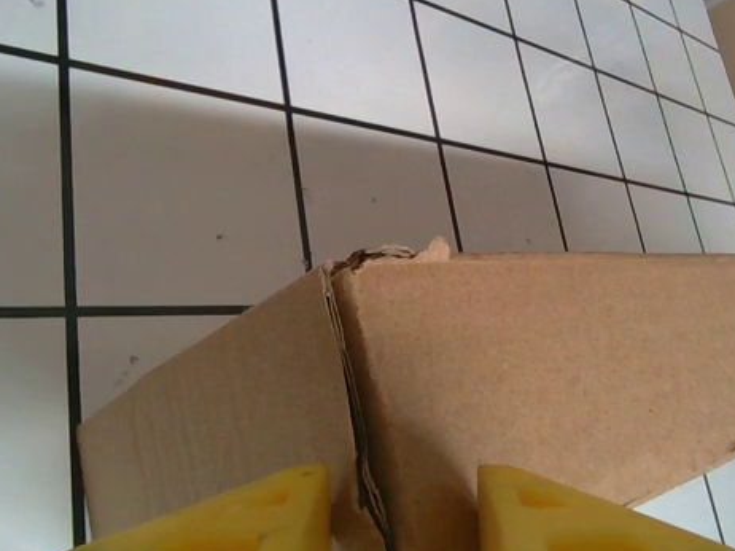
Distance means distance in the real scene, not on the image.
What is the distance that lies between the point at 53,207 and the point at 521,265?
17.8 cm

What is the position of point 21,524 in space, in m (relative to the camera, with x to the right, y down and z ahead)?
(-0.106, 0.077, 0.197)

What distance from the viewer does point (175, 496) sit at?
0.151m

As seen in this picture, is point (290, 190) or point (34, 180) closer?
point (34, 180)

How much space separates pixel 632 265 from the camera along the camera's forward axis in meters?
0.152

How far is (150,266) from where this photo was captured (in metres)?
0.245

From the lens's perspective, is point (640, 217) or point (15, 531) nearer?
point (15, 531)

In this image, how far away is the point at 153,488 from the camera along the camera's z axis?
6.36 inches

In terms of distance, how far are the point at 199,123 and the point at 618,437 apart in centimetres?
21.9

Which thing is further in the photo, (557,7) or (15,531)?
(557,7)

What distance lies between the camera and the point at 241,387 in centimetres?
12.4

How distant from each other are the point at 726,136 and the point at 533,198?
36.9cm

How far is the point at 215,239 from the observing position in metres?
0.264

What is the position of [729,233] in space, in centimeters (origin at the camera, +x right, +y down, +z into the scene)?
(34.0, -4.0, 57.4)

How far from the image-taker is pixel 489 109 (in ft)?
1.326

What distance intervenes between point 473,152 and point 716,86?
0.446 metres

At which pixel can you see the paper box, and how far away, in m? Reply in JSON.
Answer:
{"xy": [600, 359], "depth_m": 0.128}

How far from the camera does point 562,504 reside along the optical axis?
0.077 metres
